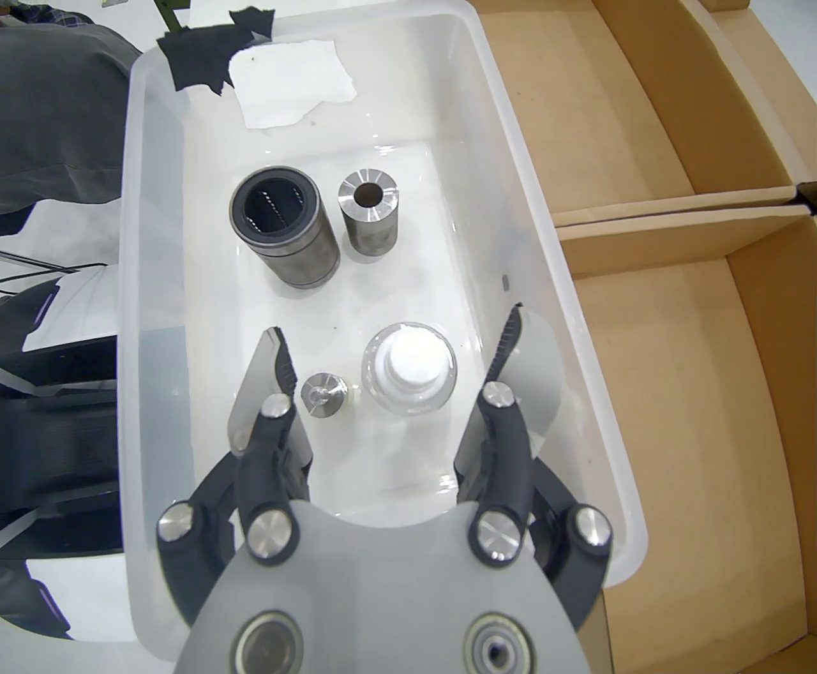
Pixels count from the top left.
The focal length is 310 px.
**Before I go further, how long is the steel bushing?**
6 centimetres

**Not the length, the width: how wide is the steel bushing?**
3 centimetres

**Distance from the steel bushing near [369, 213] to the dark cylindrical bearing near [284, 232]?**
5 centimetres

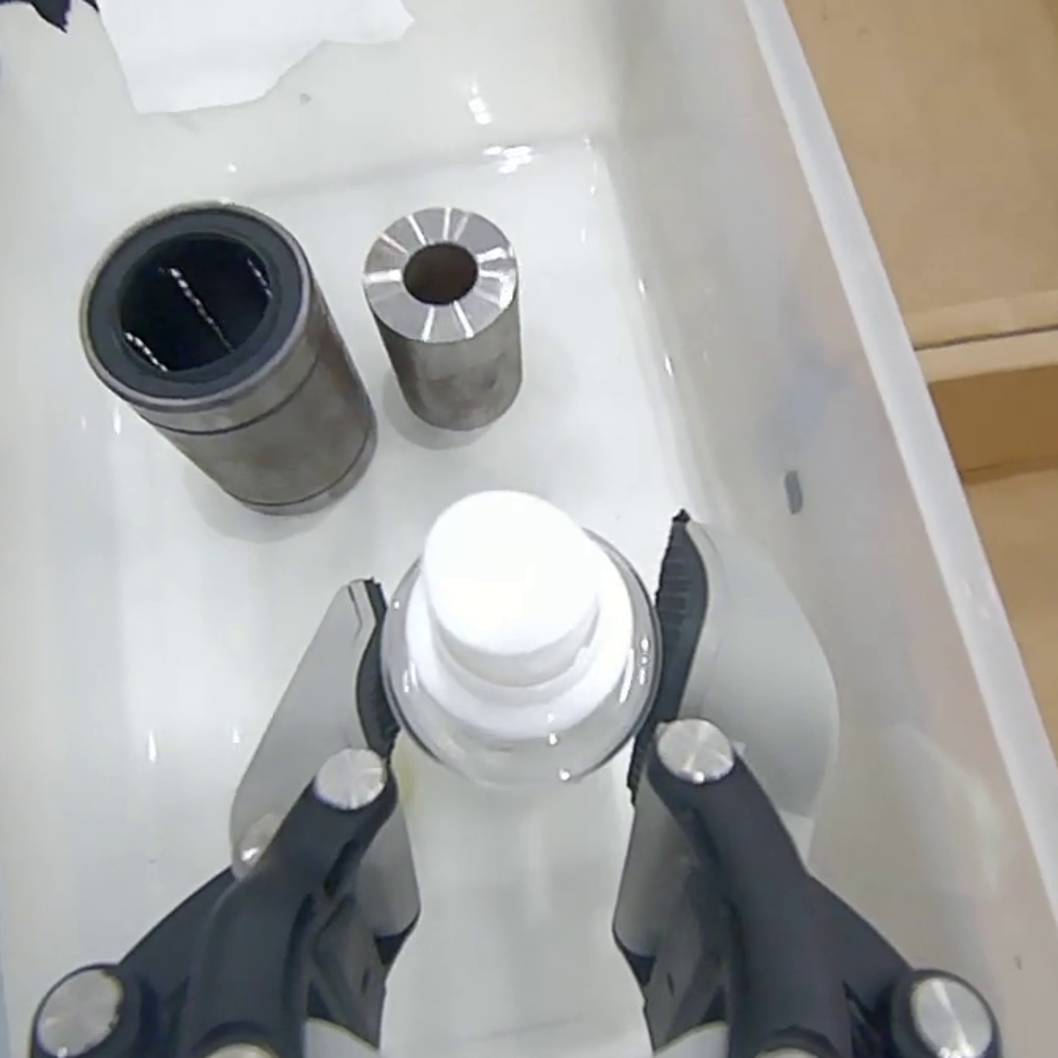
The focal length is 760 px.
**Before I go further, how long is the smaller bush?**
6 centimetres

**Not the length, the width: how wide is the smaller bush?**
3 centimetres

**Distance from the smaller bush near [447, 320] to the sleeve near [229, 361]?**
5 centimetres

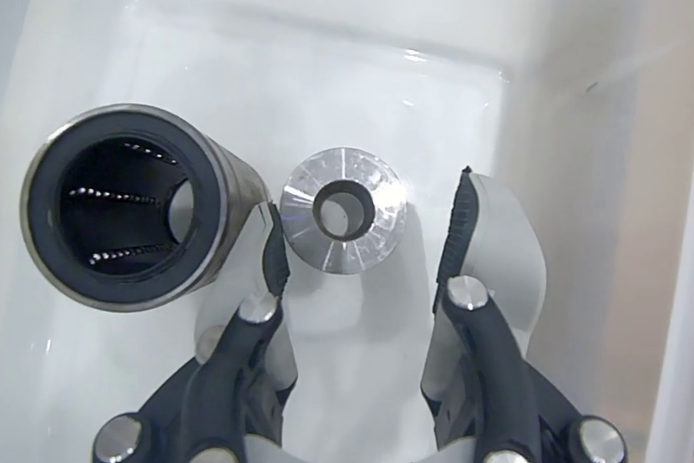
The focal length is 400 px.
**Not the length, the width: how wide is the small silver bushing?**
4 centimetres

**Distance from the small silver bushing near [341, 241] to the dark-bored linear bearing near [124, 206]?**
7 centimetres

